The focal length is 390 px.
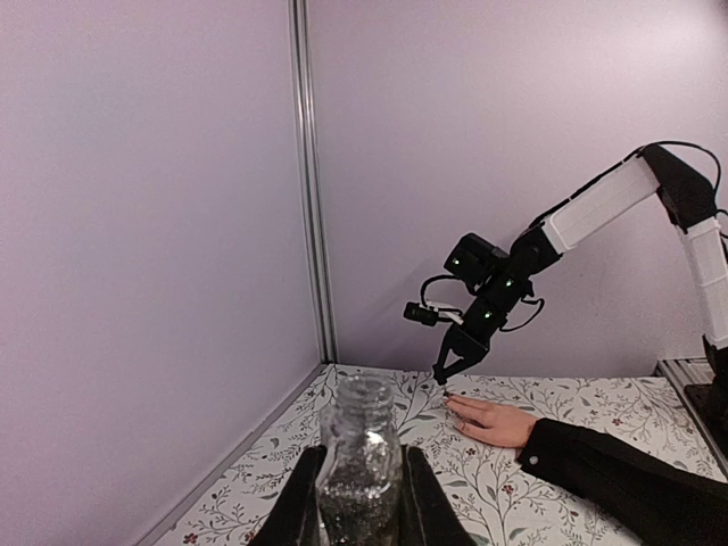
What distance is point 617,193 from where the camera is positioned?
0.425 metres

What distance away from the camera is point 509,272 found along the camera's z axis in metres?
0.524

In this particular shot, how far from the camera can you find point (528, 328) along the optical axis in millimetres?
715

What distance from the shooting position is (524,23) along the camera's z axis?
0.575 metres

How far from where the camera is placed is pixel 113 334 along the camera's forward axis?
365 millimetres

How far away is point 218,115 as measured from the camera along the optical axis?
52.6 centimetres

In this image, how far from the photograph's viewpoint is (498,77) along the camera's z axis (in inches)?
24.49

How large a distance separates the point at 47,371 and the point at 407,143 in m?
0.673

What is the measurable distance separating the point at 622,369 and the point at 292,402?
26.54 inches

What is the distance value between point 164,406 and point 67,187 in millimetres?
290

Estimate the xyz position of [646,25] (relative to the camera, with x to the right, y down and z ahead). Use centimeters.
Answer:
(53.7, -45.5, 48.9)

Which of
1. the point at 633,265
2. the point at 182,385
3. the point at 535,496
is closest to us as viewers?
the point at 535,496

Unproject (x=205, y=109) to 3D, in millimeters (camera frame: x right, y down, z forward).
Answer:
(-223, -228, 496)

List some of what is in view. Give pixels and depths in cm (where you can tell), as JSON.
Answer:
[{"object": "clear bottle", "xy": [362, 415]}, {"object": "black sleeve", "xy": [614, 466], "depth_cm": 35.2}]

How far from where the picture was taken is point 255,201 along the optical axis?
628 mm

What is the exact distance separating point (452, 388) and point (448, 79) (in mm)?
574

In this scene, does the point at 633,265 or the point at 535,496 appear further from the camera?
the point at 633,265

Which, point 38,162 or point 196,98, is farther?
point 196,98
